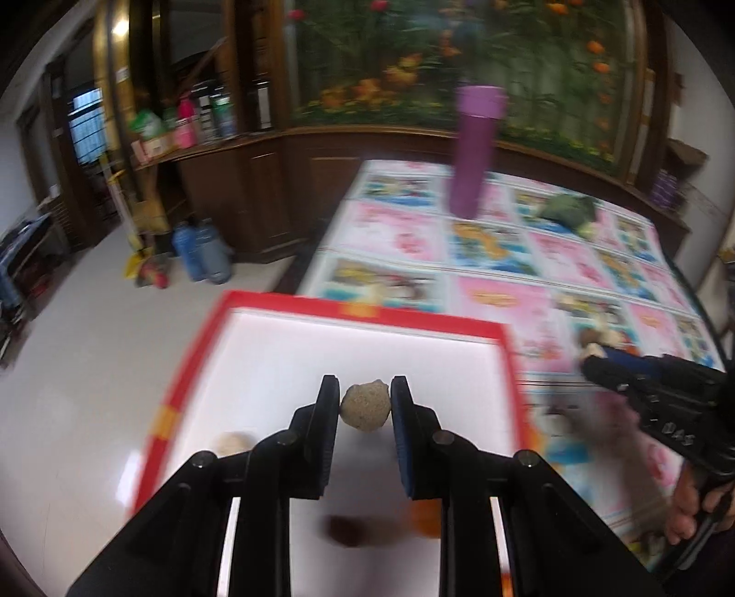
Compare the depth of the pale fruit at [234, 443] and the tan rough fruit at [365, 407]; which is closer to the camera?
the tan rough fruit
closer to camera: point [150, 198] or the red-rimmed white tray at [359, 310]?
the red-rimmed white tray at [359, 310]
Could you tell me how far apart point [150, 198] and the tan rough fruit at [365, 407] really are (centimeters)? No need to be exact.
206 cm
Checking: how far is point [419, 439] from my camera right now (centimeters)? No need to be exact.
8 cm
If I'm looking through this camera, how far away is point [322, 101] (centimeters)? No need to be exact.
108 cm
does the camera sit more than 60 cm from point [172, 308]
yes
